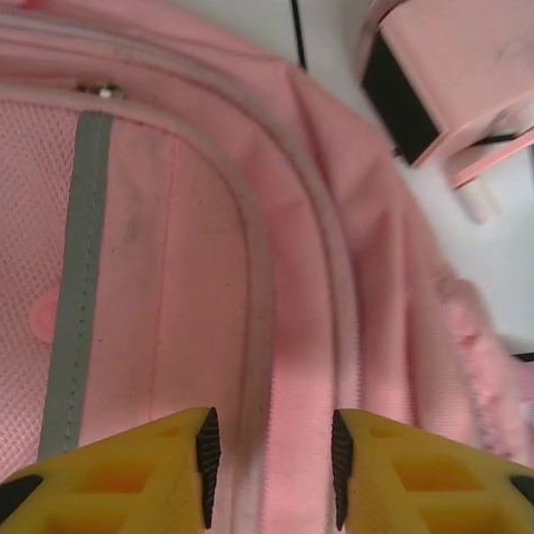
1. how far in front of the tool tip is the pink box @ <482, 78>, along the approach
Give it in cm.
around 9.6 cm
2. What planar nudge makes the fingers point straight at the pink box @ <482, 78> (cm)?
right by 7.2 cm / up by 6.4 cm
